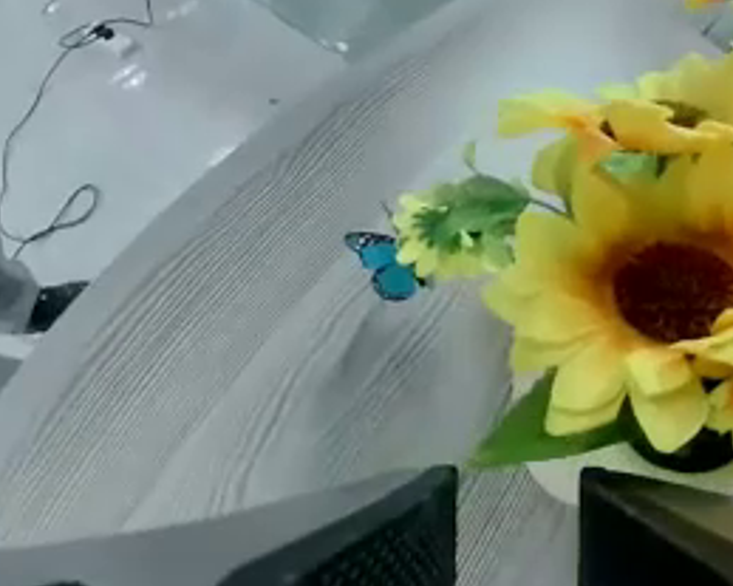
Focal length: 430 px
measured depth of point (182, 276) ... 22.1 cm
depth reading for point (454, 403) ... 20.2 cm
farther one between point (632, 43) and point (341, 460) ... point (632, 43)
